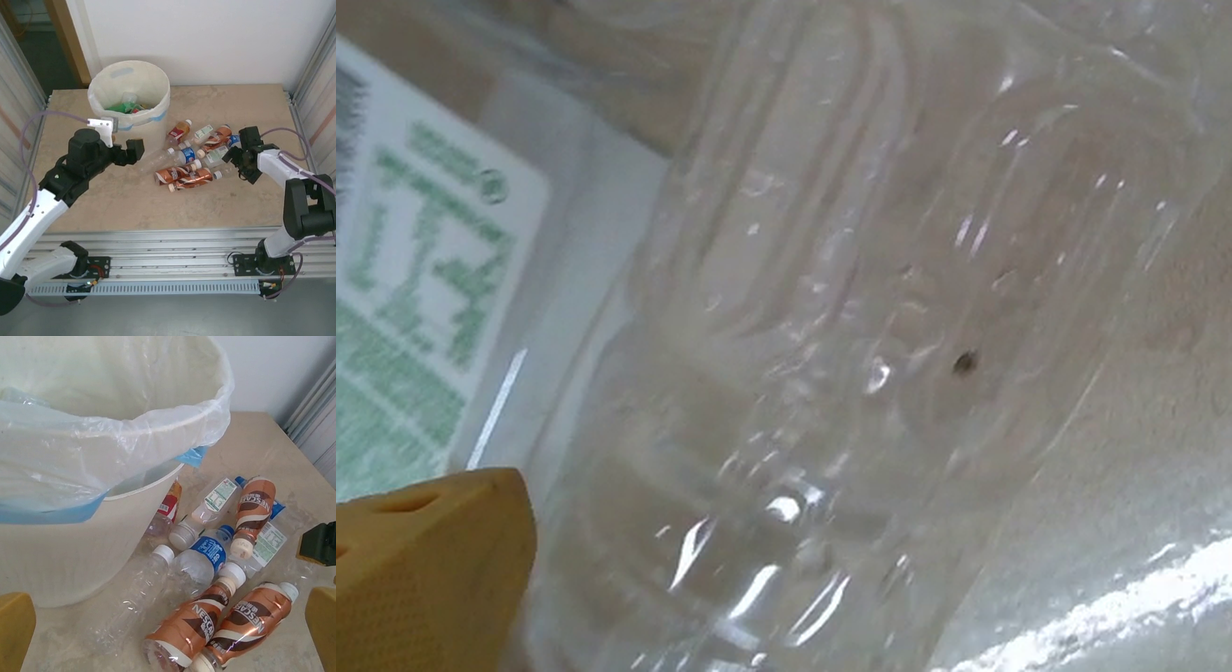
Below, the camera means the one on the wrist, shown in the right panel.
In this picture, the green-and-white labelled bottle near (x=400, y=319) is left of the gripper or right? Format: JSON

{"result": "left"}

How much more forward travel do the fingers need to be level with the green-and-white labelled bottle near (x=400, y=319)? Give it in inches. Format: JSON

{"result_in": 1.2}

